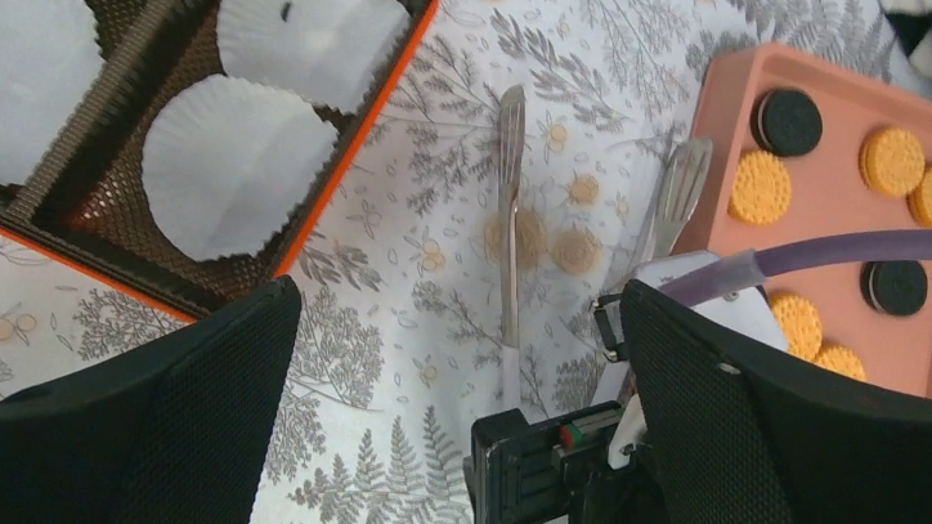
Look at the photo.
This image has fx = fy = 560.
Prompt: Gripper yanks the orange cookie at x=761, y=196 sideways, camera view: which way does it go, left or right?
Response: left

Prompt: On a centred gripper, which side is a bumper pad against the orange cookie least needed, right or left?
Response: left

